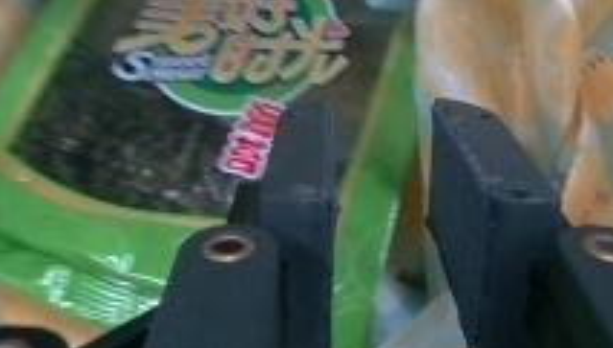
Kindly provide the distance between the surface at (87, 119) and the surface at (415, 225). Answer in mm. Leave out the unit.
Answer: 84
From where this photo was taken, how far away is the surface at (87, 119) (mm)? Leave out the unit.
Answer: 154
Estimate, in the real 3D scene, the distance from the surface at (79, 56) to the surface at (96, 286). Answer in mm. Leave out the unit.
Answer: 58
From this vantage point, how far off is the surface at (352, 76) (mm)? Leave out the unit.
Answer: 155
